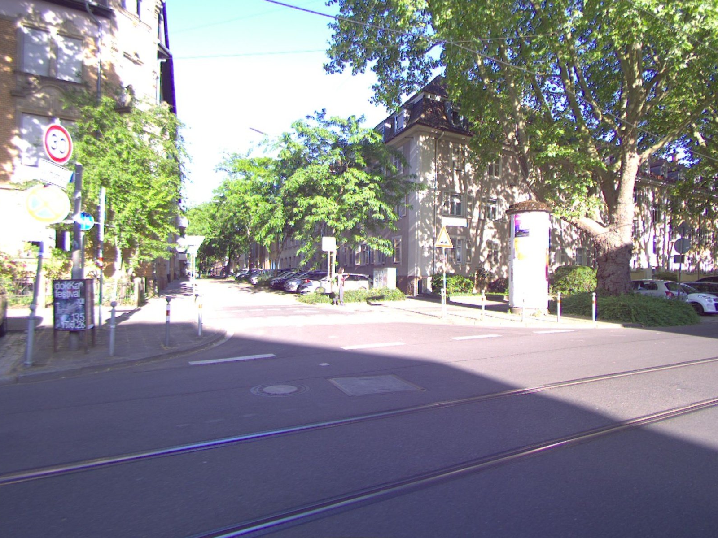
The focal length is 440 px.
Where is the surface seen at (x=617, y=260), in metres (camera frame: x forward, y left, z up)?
(17.97, -10.46, 0.32)

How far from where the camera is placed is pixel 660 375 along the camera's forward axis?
6.78m

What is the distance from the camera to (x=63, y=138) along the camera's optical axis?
7.38 m

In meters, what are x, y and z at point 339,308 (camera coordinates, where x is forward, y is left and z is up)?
(15.88, 0.72, -1.36)

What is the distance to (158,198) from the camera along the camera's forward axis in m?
16.4

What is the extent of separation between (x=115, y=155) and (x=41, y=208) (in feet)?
34.1

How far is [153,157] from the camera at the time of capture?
17.2 metres

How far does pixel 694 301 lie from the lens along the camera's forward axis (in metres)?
19.8

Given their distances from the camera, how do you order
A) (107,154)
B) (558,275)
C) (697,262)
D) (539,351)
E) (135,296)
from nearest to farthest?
(539,351), (107,154), (135,296), (558,275), (697,262)

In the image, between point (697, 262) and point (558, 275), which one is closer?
point (558, 275)

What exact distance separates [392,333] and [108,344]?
5.97 meters

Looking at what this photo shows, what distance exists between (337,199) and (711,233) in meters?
46.4

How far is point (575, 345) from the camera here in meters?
9.50

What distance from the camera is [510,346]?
9219 mm

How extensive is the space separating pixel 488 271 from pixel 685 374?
24.1 meters

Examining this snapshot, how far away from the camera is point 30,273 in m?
16.8

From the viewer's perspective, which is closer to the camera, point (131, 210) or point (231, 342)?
point (231, 342)

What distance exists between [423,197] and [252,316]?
17.3 m

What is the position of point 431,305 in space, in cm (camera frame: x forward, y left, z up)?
(1796, -293, -144)

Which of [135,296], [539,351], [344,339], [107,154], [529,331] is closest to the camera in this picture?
[539,351]

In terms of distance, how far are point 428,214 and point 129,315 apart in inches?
756

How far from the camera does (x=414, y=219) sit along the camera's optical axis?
90.6ft

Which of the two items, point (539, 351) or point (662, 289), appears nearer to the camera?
point (539, 351)
